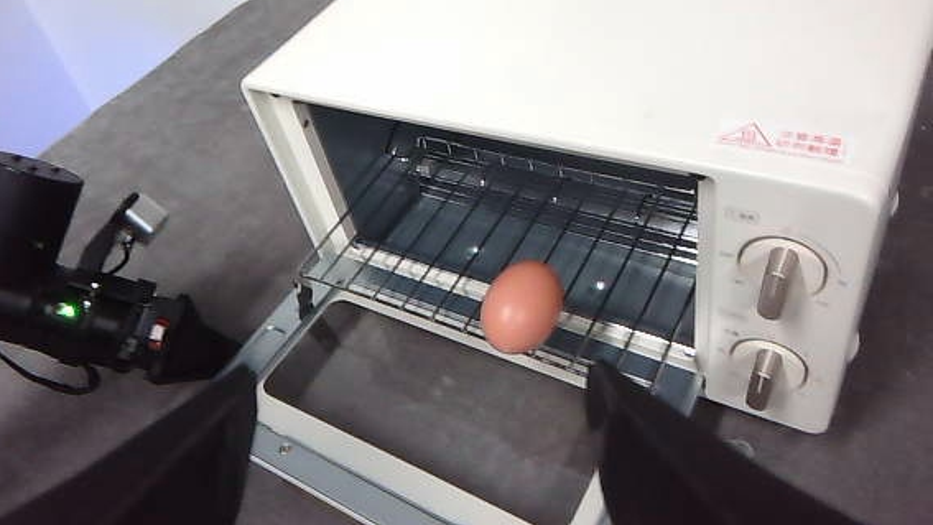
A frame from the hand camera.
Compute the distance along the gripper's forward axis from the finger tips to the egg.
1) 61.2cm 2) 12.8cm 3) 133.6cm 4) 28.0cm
4
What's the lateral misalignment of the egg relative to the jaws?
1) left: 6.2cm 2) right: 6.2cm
2
